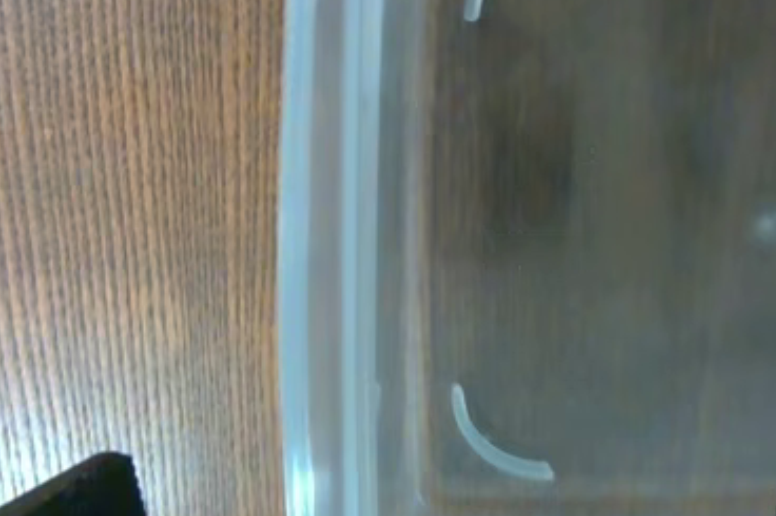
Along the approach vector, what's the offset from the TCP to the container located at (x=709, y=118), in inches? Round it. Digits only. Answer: 4
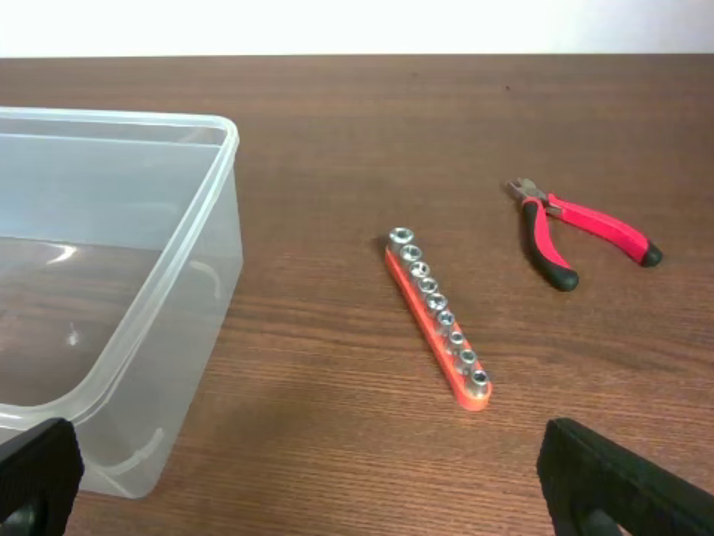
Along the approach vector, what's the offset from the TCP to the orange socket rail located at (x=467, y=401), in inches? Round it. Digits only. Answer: 5
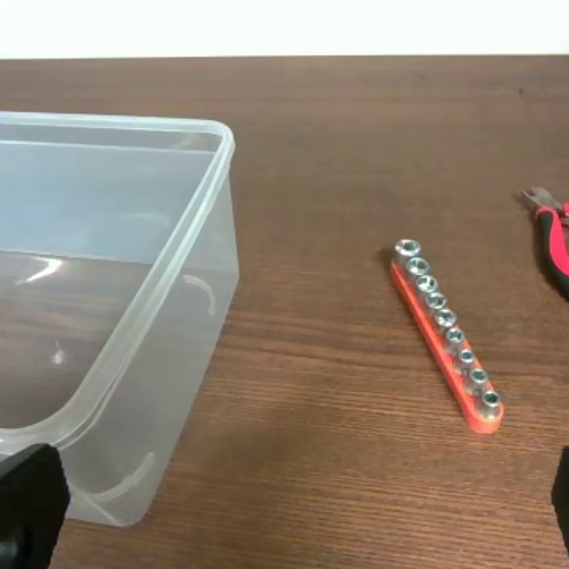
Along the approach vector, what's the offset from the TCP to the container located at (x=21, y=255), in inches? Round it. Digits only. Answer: 10
